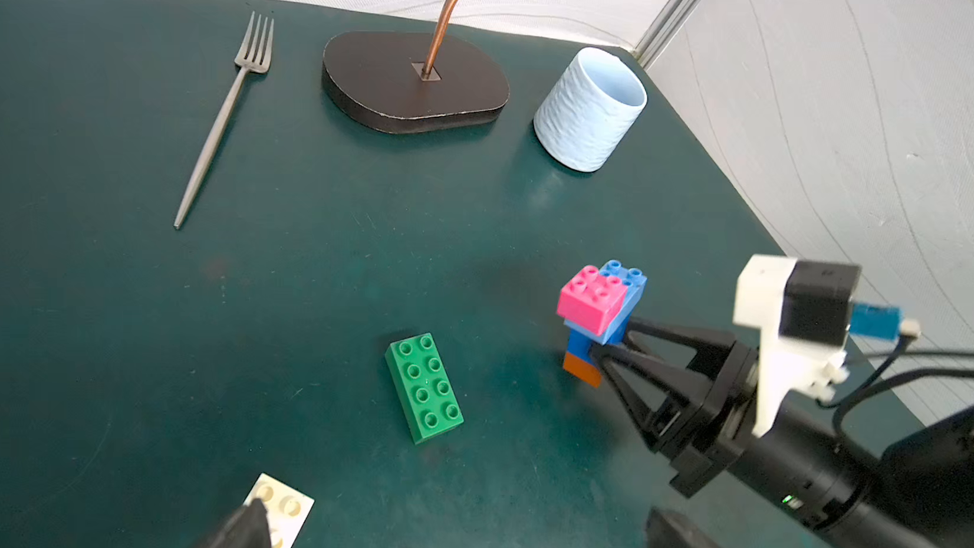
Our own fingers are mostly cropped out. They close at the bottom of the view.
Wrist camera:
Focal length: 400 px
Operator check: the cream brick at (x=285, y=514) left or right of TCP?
left
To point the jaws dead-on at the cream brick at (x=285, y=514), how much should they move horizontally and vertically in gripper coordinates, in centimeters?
left: 8.8 / down: 8.9
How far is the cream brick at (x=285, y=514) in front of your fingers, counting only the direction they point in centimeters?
7.4
